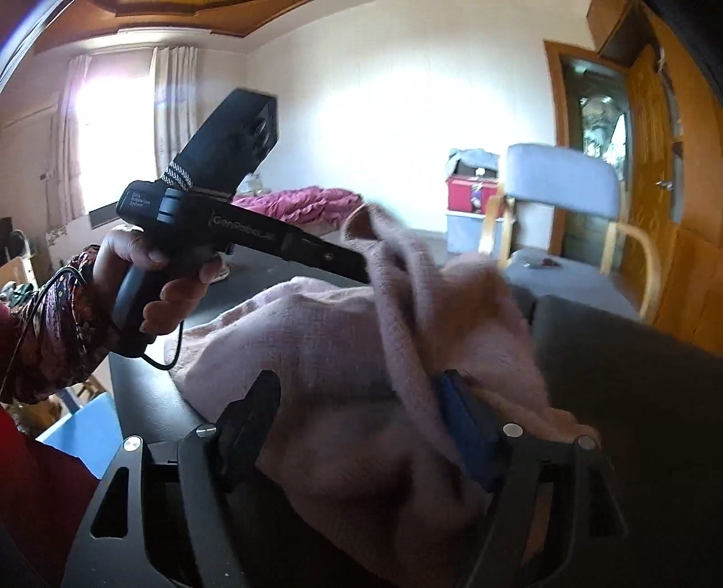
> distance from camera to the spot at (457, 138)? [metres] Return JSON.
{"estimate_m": 2.09}
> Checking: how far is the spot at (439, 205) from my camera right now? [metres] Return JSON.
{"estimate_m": 2.47}
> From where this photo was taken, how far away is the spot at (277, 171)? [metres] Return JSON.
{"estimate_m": 3.29}
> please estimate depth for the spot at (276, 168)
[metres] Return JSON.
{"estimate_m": 3.27}
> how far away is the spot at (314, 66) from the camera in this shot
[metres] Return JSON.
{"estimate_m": 2.39}
